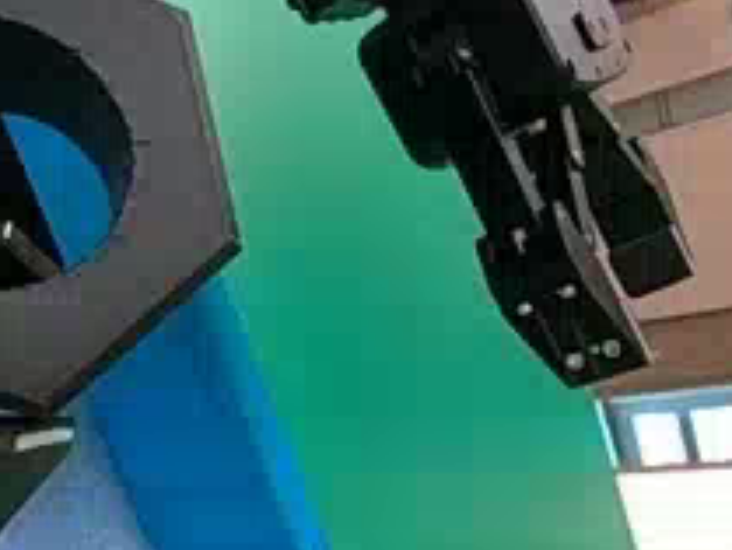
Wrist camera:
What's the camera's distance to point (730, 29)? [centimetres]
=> 217.4 centimetres
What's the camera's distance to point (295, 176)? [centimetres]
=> 57.5 centimetres
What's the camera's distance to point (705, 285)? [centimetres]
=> 225.6 centimetres
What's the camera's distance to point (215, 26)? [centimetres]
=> 53.4 centimetres
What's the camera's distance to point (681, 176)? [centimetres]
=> 225.4 centimetres
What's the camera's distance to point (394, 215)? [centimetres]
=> 68.3 centimetres
